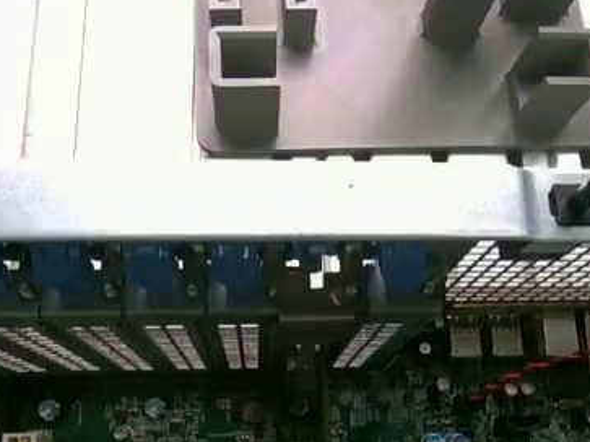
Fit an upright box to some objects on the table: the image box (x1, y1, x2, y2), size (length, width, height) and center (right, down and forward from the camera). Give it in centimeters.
gray plastic tool holder: [208, 26, 281, 146]; [3.6, 3.1, 4.4]; [-2.3, -6.1, 31.0] cm

